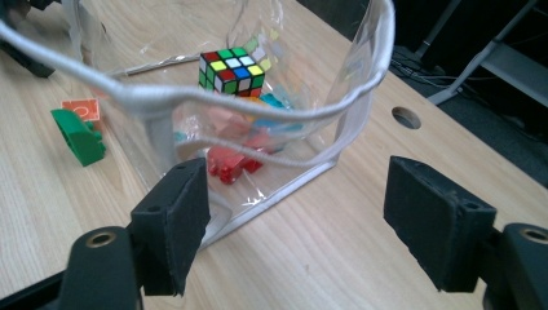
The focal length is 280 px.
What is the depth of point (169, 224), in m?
0.064
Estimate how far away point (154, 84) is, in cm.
34.9
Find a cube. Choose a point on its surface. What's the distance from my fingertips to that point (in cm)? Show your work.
Where the fingertips would meet: pixel (295, 176), depth ~ 11.2 cm
Cube: pixel (230, 74), depth ~ 30.6 cm
Ahead = object depth - fingertip depth = 30.6 - 11.2 = 19.4 cm
Right of the fingertips ~ -5.5 cm
Down from the fingertips ~ -9.8 cm
Total distance = sqrt(ahead**2 + right**2 + down**2) = sqrt(19.4**2 + (-5.5)**2 + (-9.8)**2) = 22.4 cm
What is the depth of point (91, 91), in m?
0.315
